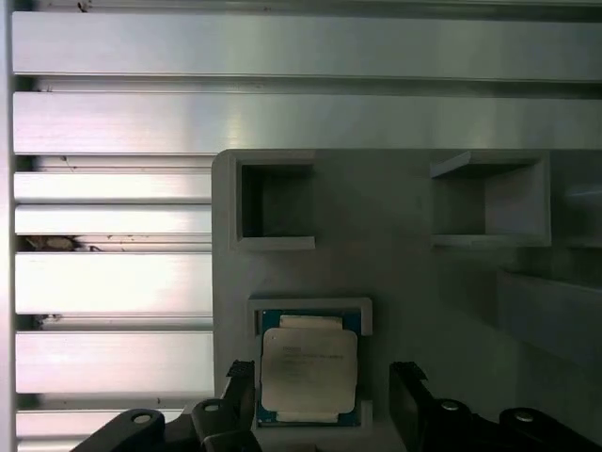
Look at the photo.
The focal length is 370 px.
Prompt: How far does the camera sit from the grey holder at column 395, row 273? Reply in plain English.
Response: 7.2 inches from the camera.

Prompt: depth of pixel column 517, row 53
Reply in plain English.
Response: 7.5 inches.

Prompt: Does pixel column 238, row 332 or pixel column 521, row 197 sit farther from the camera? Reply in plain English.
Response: Pixel column 238, row 332 is further away.

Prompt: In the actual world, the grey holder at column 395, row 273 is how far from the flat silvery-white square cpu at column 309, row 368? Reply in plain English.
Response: Around 2.4 inches, point to point.

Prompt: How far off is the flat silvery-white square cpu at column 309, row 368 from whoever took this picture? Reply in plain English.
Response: Estimated at 6.6 inches.

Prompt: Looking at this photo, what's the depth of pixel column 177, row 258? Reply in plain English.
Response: The camera is 7.4 inches from pixel column 177, row 258.

